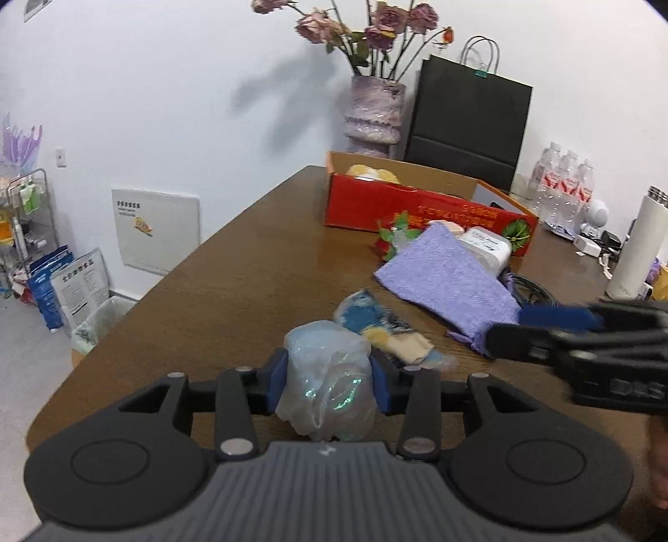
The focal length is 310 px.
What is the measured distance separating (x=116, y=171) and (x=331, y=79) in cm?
82.0

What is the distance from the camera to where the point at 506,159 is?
0.574m

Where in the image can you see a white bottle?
[635,250]

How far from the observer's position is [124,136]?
820 mm

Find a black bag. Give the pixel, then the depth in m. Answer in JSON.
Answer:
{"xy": [468, 121], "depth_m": 0.565}

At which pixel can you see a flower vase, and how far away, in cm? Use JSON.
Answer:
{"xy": [374, 113], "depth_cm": 58.0}

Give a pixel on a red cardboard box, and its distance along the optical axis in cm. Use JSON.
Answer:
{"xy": [418, 209], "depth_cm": 38.6}

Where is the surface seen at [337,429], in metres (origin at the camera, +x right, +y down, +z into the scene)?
(0.003, 0.065, 0.124)

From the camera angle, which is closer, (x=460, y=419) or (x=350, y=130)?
(x=460, y=419)

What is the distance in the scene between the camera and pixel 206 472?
0.049 m

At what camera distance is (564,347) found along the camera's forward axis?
0.100m

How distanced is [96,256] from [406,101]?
1321 millimetres

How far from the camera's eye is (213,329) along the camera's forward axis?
0.705 ft

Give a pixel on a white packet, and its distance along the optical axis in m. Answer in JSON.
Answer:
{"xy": [487, 246], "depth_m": 0.320}

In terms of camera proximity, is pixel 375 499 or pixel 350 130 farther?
pixel 350 130

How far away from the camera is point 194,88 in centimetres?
72.1

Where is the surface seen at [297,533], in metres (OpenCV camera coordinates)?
(-0.005, 0.040, 0.036)

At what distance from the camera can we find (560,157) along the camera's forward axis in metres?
0.606

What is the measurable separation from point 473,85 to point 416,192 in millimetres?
398

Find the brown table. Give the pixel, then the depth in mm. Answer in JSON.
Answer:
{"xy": [251, 271], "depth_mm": 289}

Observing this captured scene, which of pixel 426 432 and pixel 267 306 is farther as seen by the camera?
pixel 267 306

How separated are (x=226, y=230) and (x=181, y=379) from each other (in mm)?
298

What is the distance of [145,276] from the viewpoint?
1102 millimetres
